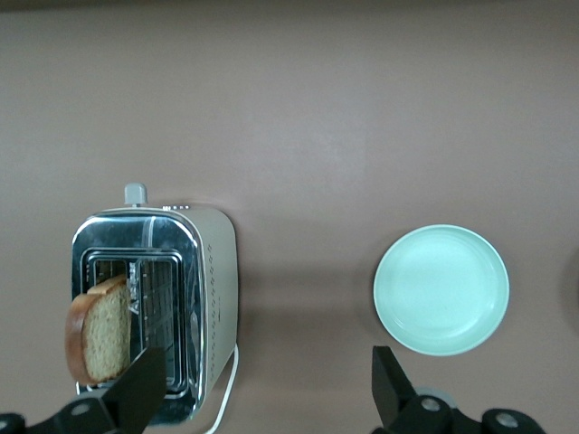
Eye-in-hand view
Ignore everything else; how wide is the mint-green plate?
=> Best guess: 7.9 inches.
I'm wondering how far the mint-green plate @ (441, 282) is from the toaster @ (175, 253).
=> roughly 15.4 inches
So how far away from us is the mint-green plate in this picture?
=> Its depth is about 21.1 inches.
